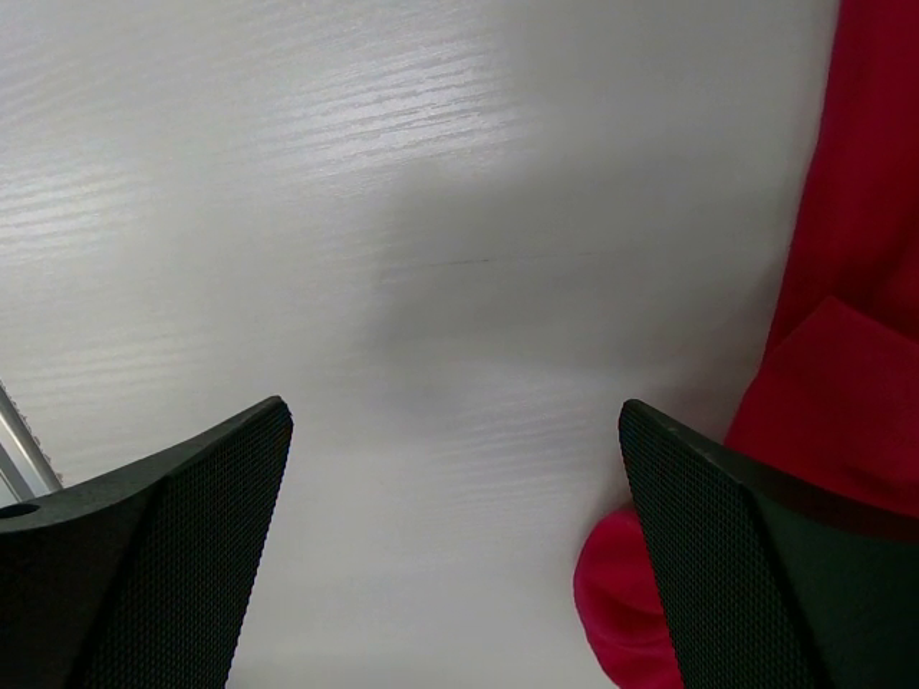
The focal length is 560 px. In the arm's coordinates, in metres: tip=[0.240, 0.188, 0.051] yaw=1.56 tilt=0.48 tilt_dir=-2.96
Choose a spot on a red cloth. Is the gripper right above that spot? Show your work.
Red cloth: at (827, 412)
Going straight down, the gripper lands at: (465, 351)
Offset right in the picture ≈ 0.101 m
Offset up in the picture ≈ -0.002 m
Picture right, in the arm's axes = (cos(yaw), sin(yaw)) = (cos(1.56), sin(1.56)) = (0.011, 1.000)
Picture up, in the arm's axes = (-sin(yaw), cos(yaw)) = (-1.000, 0.011)
Move = offset right · picture right + offset up · picture up = 0.101 · (0.011, 1.000) + (-0.002) · (-1.000, 0.011) = (0.003, 0.101) m
Goal = tip + move = (0.240, 0.188) + (0.003, 0.101) = (0.243, 0.289) m
Length of the move = √(0.003² + 0.101²) = 0.101 m
Lined up (within 0.02 m)? 0.101 ≥ 0.02, so no
